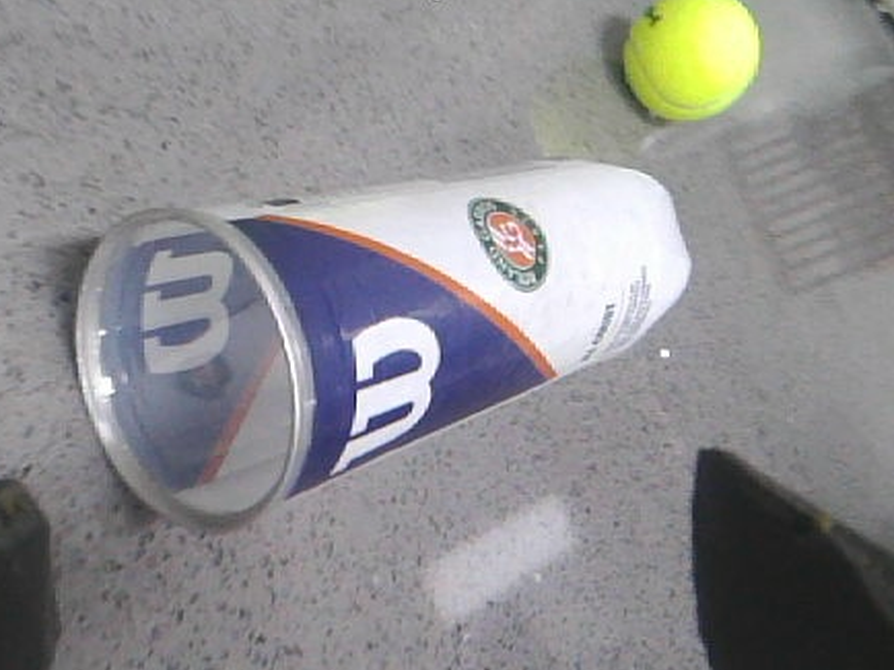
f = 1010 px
Query: If the screen darkens row by row starting at the bottom, which of the tennis ball at (691, 48) or the can at (375, 341) goes dark first?
Result: the can
Query: From the camera, which is not to the left of the other, the tennis ball at (691, 48) or the can at (375, 341)?
Result: the tennis ball
Query: Should a gripper that must stay clear of the can at (375, 341) avoid moving left from the tennis ball at (691, 48), as seen by the camera?
Result: yes
Query: If the tennis ball at (691, 48) were moved to exactly where the can at (375, 341) is, would it look bigger in the photo?
Result: yes
Query: If the camera focused exactly on the tennis ball at (691, 48), would the can at (375, 341) be blurred because it lies behind the focus or in front of the focus?
Result: in front of the focus
